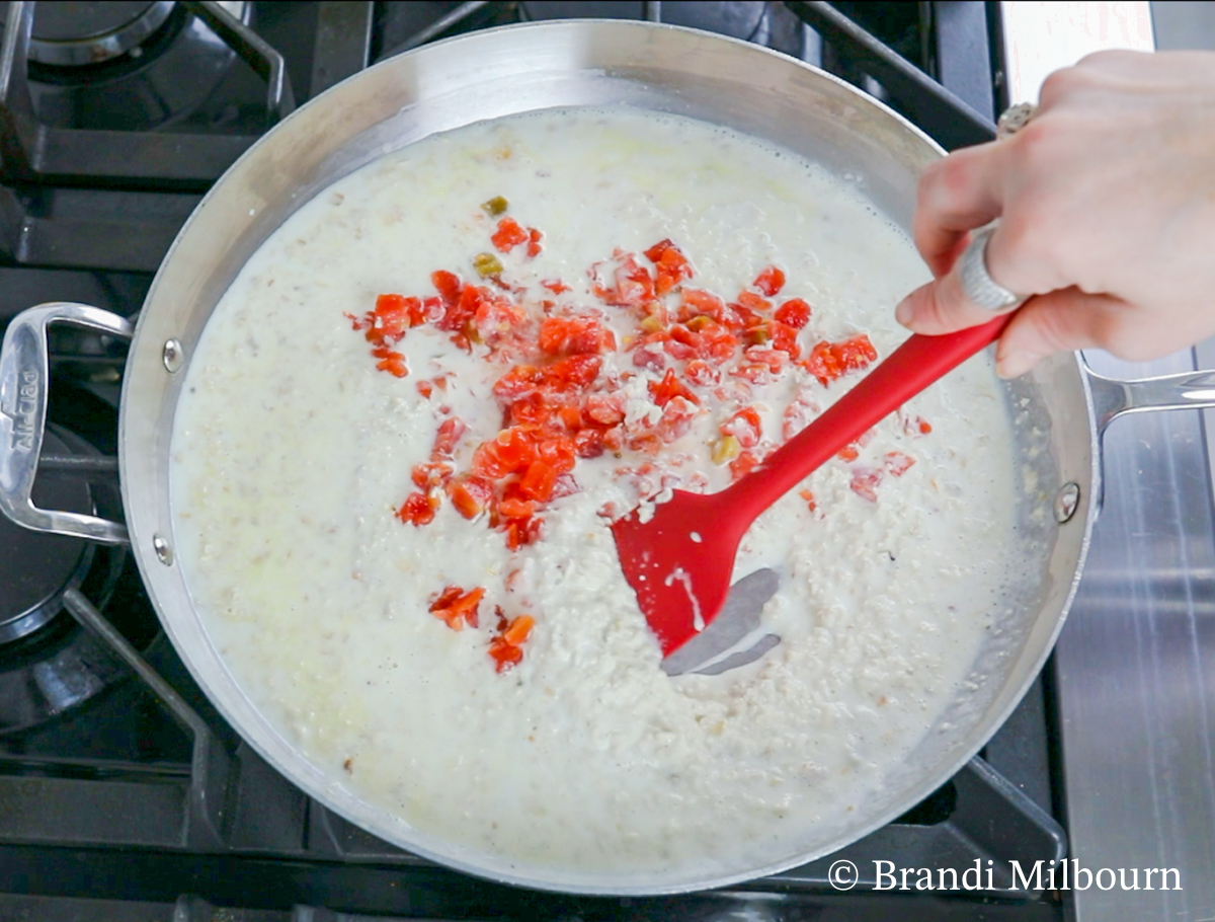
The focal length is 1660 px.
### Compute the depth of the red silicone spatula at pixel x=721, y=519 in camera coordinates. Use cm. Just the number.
56.7

